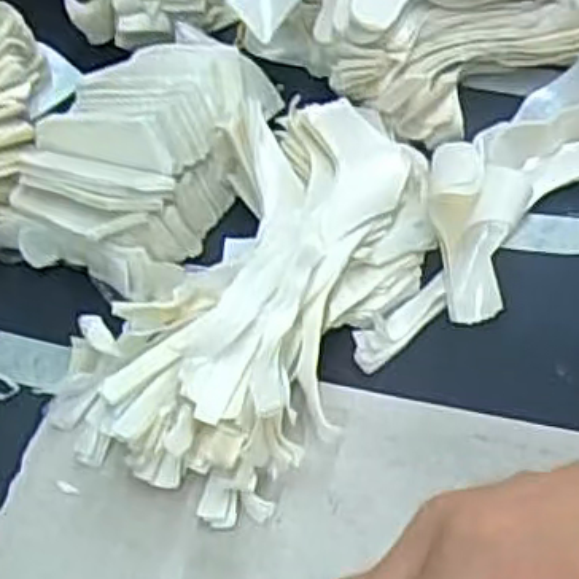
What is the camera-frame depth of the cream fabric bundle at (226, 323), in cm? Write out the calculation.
Edge pixels: (348, 101), (90, 463)
Real size across the line of sight: about 20.1 cm
Size in the image = sqrt((348 - 90)^2 + (463 - 101)^2) = 445 px
Focal length: about 940 px
Depth = focal length * real size / size in the image = 940 * 20.1 / 445 = 42.5 cm
